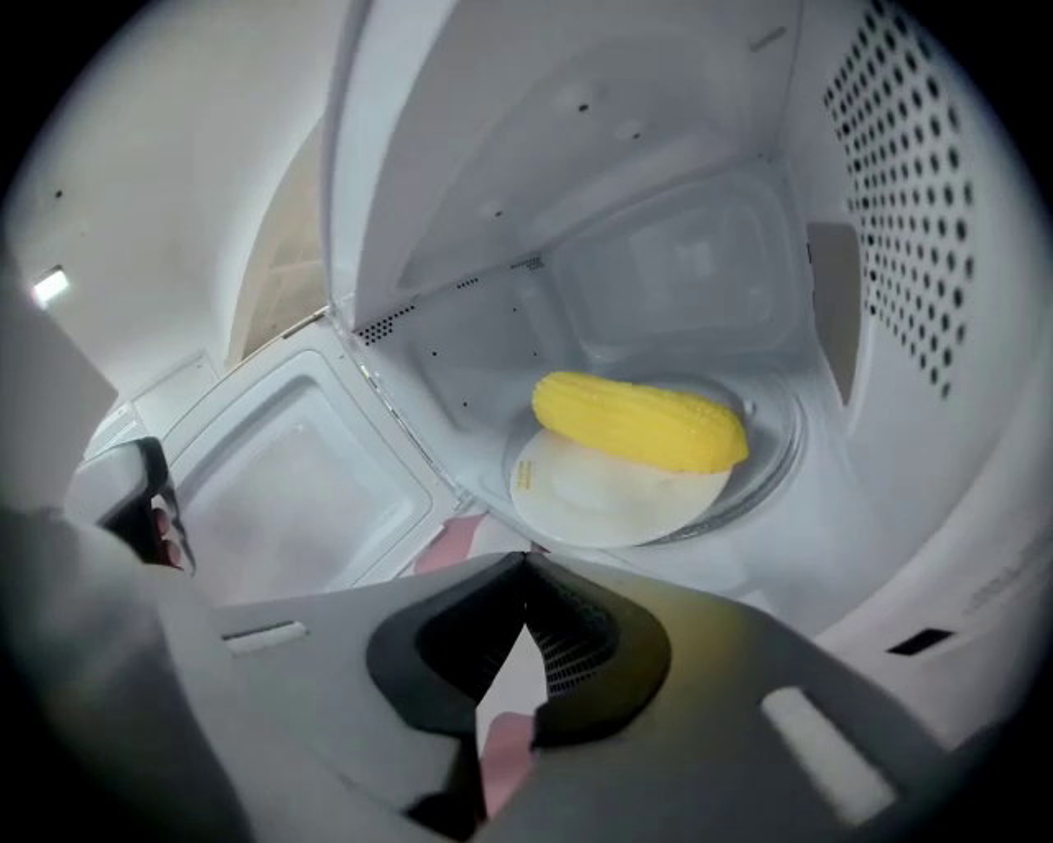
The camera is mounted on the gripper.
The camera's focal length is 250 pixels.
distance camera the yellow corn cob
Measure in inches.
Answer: It's roughly 4.6 inches from the lens.
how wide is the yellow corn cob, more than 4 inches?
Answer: nope
